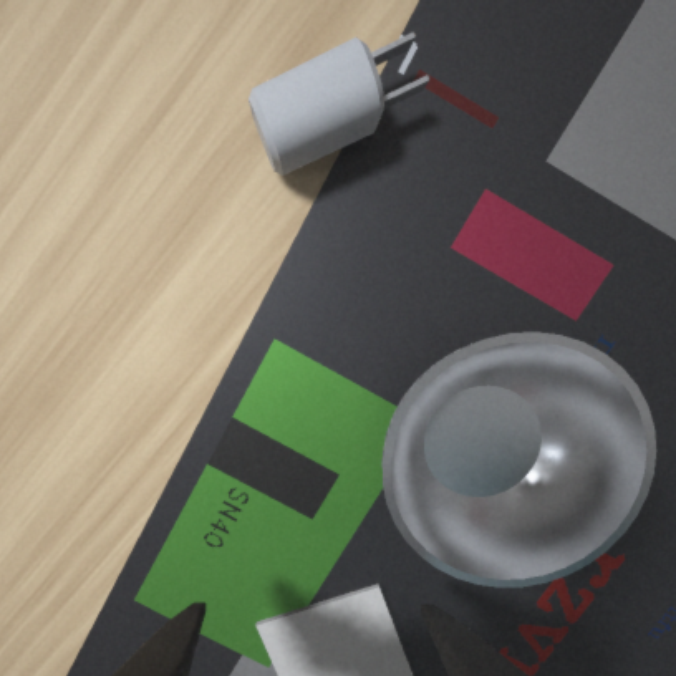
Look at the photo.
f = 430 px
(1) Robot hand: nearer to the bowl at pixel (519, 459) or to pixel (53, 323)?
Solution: bowl at pixel (519, 459)
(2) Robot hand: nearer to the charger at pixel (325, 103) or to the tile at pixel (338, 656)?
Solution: tile
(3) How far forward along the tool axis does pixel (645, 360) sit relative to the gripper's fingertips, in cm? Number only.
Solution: 3.6
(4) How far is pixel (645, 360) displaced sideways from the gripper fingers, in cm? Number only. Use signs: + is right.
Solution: 12.6
